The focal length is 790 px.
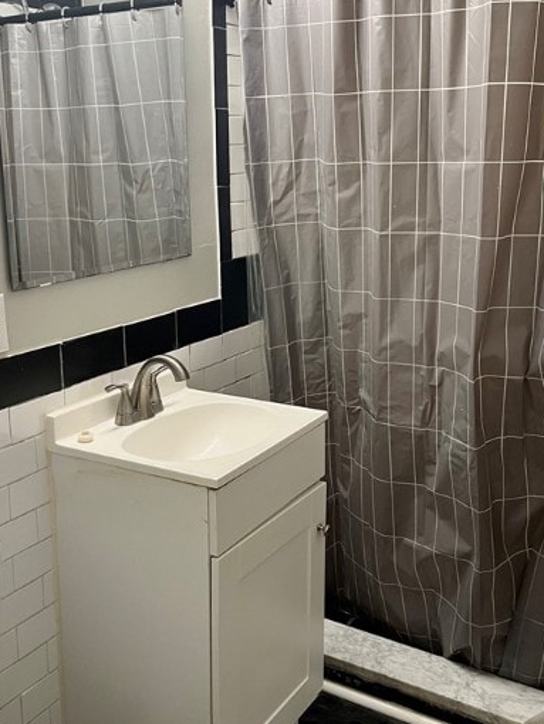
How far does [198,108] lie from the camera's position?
204cm

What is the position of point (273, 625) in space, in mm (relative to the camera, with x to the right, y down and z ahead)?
(2, 588, 1812)

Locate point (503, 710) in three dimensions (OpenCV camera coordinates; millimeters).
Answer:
(587, 883, 2084)

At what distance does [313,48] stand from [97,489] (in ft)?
4.15

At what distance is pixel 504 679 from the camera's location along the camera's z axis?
2222mm

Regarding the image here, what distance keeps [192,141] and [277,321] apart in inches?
23.1

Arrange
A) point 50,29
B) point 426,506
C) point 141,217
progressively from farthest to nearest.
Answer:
1. point 426,506
2. point 141,217
3. point 50,29

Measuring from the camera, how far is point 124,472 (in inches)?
63.9

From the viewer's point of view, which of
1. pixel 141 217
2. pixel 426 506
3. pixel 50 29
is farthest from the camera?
pixel 426 506

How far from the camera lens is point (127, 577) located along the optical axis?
5.51 ft

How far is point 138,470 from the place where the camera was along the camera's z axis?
5.24 feet

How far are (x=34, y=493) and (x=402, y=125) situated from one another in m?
1.26

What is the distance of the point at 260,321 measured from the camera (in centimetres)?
237

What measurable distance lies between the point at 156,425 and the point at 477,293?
85 centimetres

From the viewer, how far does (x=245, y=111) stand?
2.19 meters

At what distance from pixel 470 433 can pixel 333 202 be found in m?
0.72

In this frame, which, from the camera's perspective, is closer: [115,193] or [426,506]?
[115,193]

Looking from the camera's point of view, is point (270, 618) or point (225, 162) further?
point (225, 162)

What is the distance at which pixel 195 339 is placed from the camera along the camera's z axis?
6.97 ft

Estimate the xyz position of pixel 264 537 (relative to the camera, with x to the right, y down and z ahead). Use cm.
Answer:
(-2, 37, 171)

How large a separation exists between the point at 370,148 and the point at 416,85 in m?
0.19

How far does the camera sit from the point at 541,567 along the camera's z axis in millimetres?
2140

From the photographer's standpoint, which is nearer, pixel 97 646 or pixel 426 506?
pixel 97 646
